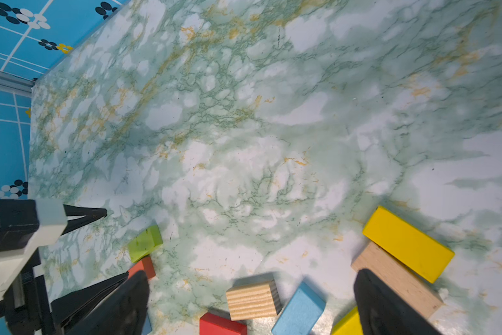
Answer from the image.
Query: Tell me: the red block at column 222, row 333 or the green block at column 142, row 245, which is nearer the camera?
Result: the red block
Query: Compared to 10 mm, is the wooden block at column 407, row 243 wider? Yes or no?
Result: yes
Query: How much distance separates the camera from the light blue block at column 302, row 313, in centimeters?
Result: about 20.6 cm
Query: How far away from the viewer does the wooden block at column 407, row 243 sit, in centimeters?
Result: about 17.4 cm
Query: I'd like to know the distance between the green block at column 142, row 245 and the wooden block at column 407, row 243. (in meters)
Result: about 0.316 m
